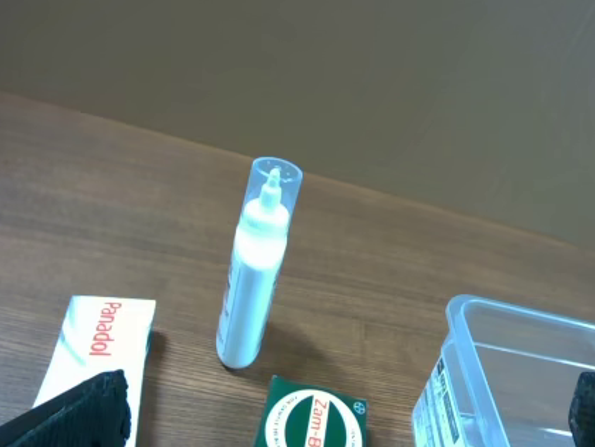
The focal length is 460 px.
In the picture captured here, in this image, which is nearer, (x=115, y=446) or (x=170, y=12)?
(x=115, y=446)

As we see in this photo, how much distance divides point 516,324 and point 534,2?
1.331 ft

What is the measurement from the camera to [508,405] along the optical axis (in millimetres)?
317

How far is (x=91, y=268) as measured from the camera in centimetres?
36.7

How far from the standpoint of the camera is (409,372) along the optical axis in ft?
1.129

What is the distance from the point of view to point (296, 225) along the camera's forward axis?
1.627 feet

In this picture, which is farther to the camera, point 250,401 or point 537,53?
point 537,53

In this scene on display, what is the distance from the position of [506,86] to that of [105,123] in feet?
1.631

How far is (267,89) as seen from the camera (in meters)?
0.574

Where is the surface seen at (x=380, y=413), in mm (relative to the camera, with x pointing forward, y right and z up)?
(305, 57, -130)

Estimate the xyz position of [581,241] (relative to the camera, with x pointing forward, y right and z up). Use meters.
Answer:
(0.641, 0.427, -0.026)

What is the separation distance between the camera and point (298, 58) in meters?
0.552

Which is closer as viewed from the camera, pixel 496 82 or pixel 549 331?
pixel 549 331

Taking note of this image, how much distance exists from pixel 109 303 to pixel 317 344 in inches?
5.79

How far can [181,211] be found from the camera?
46.7cm

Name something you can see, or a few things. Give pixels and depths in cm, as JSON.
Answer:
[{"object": "bottle", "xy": [253, 266], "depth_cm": 26.7}]

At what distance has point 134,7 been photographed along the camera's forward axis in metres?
0.543

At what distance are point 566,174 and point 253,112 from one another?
1.406ft
